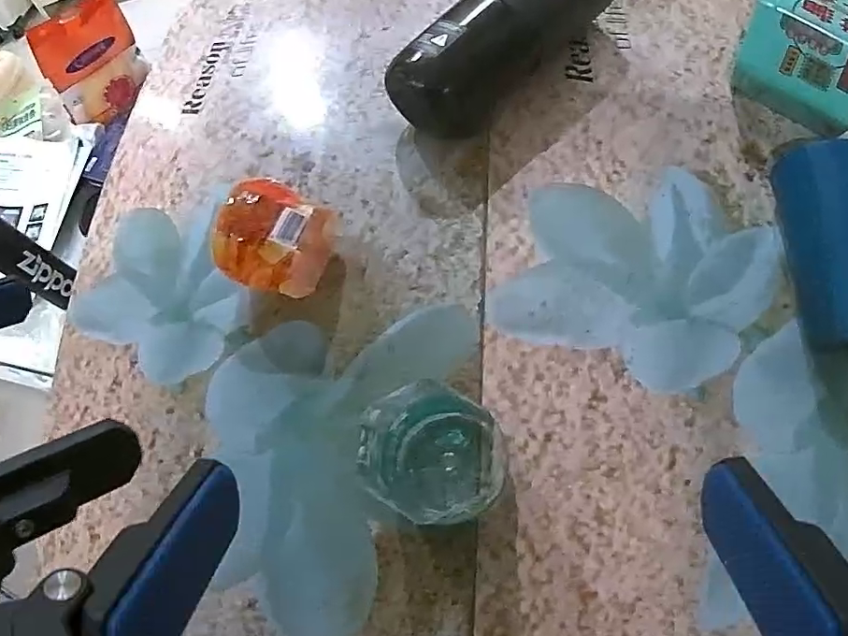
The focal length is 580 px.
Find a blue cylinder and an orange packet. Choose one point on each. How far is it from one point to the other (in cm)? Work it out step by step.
Blue cylinder: at (839, 246), depth ≈ 27.1 cm
Orange packet: at (273, 251), depth ≈ 30.4 cm
Gap in the image plane ≈ 31.3 cm
Depth gap = 30.4 - 27.1 = 3.3 cm
Distance = √(gap in the image plane² + depth gap²) = √(31.3² + 3.3²) = 31.5 cm
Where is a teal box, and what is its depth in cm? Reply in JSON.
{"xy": [811, 50], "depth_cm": 29.4}
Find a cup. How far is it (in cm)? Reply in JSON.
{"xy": [432, 449], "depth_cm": 31.0}
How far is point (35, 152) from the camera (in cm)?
76.7
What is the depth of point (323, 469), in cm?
31.1
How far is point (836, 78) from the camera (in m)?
0.294
